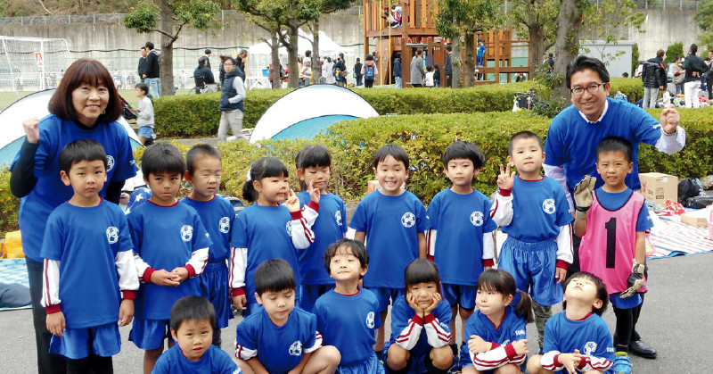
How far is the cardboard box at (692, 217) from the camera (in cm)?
809.4
